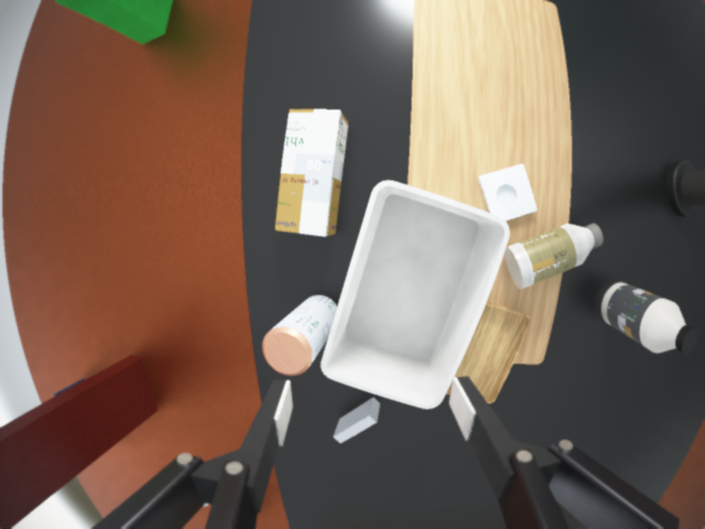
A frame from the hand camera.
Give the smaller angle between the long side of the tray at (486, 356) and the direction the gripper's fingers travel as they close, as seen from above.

About 75 deg

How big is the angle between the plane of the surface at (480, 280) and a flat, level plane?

About 90 deg

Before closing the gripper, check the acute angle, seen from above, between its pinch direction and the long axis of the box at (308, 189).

About 83 deg

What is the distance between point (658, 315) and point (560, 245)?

About 15 centimeters

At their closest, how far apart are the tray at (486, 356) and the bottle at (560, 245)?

About 3 centimeters

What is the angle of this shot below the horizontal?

About 77 deg

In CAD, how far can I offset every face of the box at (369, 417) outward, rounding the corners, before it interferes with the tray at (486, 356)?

About 10 centimeters

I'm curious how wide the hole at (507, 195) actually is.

About 3 centimeters

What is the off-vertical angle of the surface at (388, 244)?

About 90 deg

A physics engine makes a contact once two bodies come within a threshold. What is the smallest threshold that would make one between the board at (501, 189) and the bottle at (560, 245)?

About 3 centimeters

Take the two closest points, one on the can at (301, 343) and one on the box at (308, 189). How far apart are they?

About 8 centimeters

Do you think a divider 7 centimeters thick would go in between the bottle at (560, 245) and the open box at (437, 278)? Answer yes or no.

No

